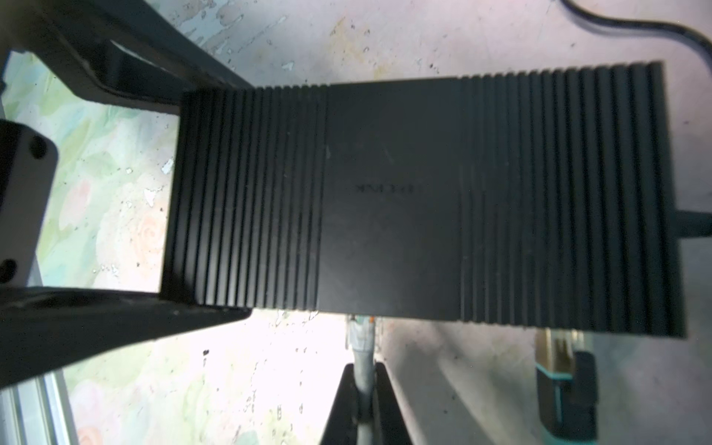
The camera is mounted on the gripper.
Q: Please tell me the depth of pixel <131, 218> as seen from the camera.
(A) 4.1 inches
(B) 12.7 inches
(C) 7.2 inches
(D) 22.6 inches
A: C
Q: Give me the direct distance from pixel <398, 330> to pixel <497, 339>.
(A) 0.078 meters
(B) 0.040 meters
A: B
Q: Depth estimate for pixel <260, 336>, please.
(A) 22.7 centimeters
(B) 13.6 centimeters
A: B
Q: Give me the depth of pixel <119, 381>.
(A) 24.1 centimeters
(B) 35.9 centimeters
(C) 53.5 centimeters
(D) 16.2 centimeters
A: D
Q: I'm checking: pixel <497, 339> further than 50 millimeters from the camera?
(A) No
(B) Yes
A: B
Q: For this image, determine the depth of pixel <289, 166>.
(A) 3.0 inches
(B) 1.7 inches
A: A
